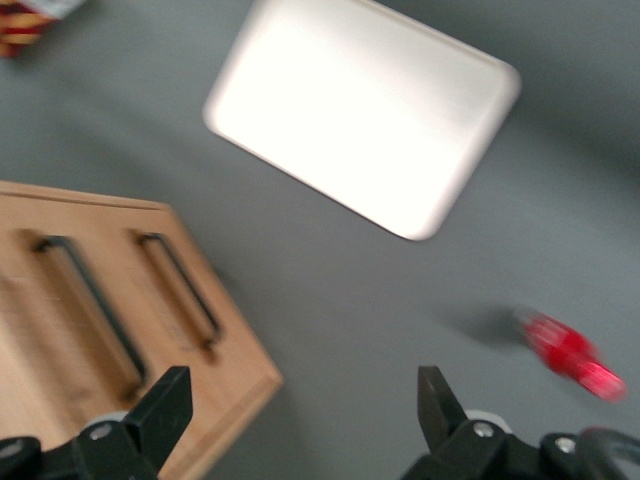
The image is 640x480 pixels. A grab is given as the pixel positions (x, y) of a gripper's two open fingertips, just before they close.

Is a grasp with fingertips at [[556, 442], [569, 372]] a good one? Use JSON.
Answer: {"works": false, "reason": "finger_hits_object"}

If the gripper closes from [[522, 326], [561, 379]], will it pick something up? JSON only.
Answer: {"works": false, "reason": "finger_hits_object"}

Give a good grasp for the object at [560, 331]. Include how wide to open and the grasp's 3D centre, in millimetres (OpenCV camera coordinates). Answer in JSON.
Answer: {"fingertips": [[561, 384], [598, 347]], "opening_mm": 53, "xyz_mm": [260, 128, 388]}

